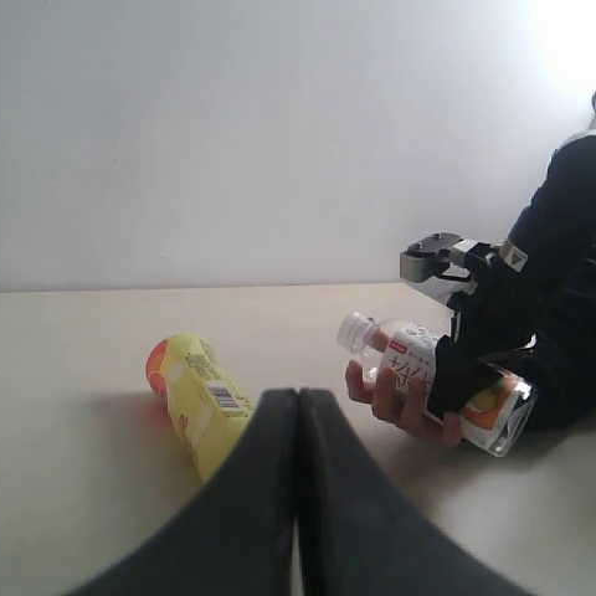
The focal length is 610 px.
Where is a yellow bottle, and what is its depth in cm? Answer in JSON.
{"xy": [209, 409], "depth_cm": 47.3}
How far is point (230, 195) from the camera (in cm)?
82.8
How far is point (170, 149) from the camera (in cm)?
74.6
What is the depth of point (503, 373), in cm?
49.5
